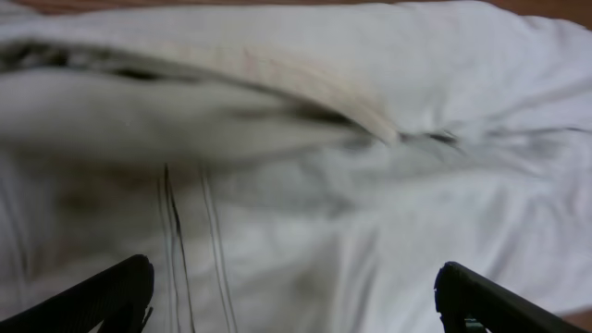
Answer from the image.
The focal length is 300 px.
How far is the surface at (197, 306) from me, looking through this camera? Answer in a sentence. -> The image puts the surface at (197, 306) at a depth of 16.3cm.
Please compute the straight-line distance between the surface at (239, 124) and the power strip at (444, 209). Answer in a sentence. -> I can't spot any power strip.
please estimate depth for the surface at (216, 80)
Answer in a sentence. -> The depth of the surface at (216, 80) is 17.8cm.
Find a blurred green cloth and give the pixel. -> No blurred green cloth in view, so I can't say.
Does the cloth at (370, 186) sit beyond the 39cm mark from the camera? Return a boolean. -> false
